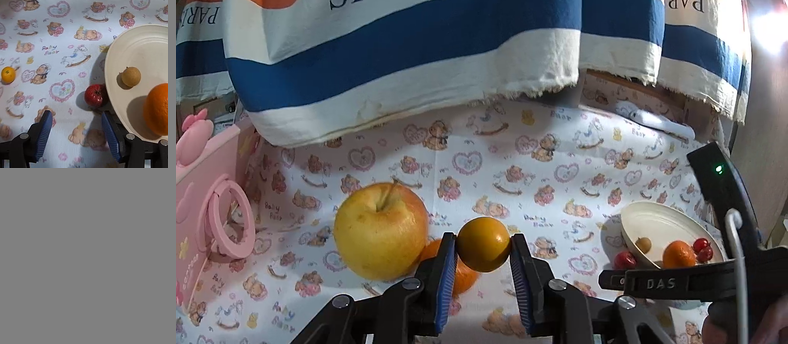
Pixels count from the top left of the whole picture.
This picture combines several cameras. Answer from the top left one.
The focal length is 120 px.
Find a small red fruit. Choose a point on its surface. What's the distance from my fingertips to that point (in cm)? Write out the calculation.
Where the fingertips would meet: pixel (77, 115), depth ≈ 12.9 cm
Small red fruit: pixel (94, 95), depth ≈ 12.4 cm
Forward = object depth - fingertip depth = 12.4 - 12.9 = -0.5 cm
Right of the fingertips ≈ 1.8 cm
Down from the fingertips ≈ -2.3 cm
Total distance = √(forward² + right² + down²) = √((-0.5)² + 1.8² + (-2.3)²) = 3.0 cm
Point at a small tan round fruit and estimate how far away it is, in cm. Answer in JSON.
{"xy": [131, 76], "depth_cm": 12.2}
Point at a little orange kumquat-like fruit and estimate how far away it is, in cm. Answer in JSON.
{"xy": [8, 74], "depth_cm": 17.4}
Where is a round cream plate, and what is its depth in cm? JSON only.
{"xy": [164, 44], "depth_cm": 14.9}
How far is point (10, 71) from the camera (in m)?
0.176
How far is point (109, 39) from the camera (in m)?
0.190
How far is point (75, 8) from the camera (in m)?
0.163
